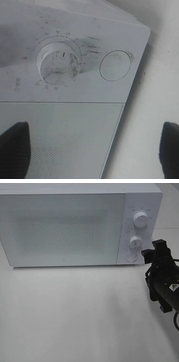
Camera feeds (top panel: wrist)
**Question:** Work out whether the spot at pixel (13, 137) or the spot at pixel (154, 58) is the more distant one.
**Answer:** Looks like the spot at pixel (154, 58).

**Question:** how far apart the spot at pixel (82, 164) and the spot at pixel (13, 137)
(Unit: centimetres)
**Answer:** approx 22 cm

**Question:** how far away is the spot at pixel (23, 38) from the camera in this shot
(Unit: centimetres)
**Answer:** About 20 cm.

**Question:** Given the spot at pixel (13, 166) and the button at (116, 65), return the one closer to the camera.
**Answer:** The spot at pixel (13, 166) is nearer the lens.

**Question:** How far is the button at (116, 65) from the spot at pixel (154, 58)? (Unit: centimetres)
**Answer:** Approximately 5 cm.

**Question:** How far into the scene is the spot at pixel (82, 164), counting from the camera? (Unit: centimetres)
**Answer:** Somewhere near 31 cm.

